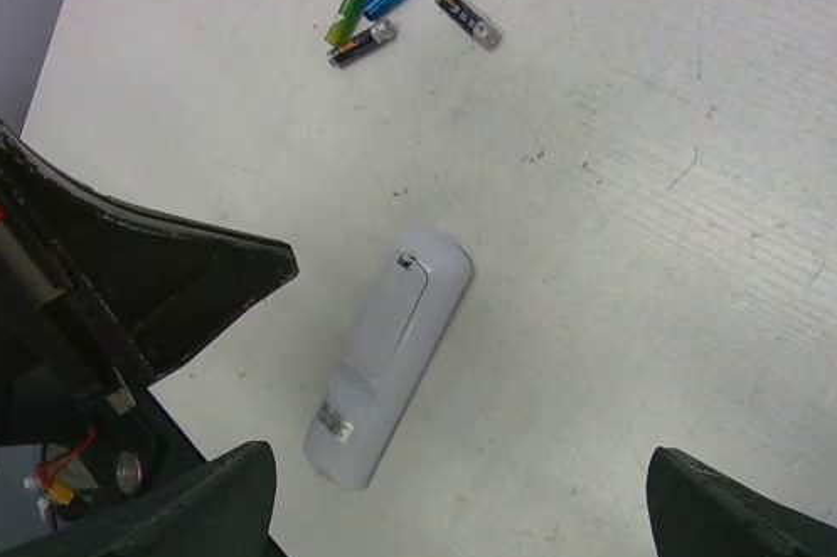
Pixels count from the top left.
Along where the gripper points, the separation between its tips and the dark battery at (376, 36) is 28.6 centimetres.
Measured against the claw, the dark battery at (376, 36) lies left.
